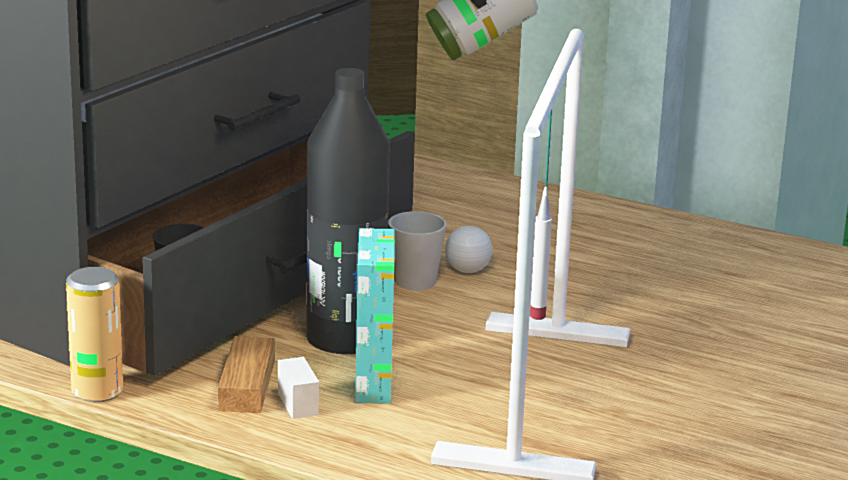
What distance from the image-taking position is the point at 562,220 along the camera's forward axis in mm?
2103

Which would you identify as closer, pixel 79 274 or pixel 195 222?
pixel 79 274

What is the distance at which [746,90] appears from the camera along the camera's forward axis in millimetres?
3330

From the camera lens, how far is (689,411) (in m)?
2.010

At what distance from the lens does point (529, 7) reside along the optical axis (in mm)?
2492

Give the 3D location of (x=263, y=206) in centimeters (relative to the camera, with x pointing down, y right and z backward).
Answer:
(-3.7, -17.6, -210.0)

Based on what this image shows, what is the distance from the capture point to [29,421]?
350.0 cm

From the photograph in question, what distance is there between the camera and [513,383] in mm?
1848

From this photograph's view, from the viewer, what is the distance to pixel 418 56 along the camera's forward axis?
408.9cm

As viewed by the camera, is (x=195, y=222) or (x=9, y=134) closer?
(x=9, y=134)

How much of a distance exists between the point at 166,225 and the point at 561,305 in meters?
0.482

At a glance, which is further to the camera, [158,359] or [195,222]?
[195,222]

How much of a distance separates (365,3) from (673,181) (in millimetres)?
1279

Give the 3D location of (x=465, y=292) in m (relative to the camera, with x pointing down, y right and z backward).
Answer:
(0.062, 0.049, -2.260)

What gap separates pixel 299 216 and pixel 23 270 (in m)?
0.314

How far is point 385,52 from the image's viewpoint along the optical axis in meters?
4.967

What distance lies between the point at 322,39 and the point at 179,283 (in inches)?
15.18
